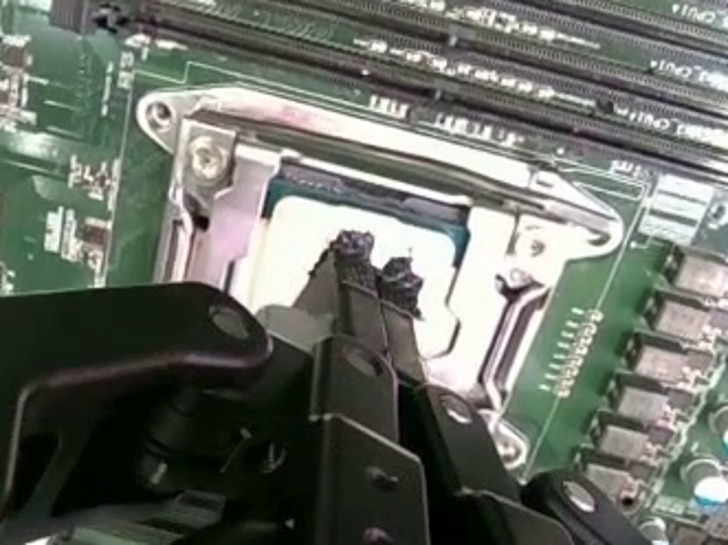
The surface at column 663, row 275 or the surface at column 267, row 486, farther from camera?
=> The surface at column 663, row 275
The surface at column 23, row 126 is how far from the camera?
=> About 18.5 centimetres
How far off is the surface at column 346, row 216 from whoever took this picture?
=> About 18.0 centimetres
I'm wondering how far the surface at column 663, row 275 is from the surface at column 674, row 466.
=> About 4.9 centimetres
Depth estimate for the surface at column 531, row 315, please.
=> About 19.0 centimetres
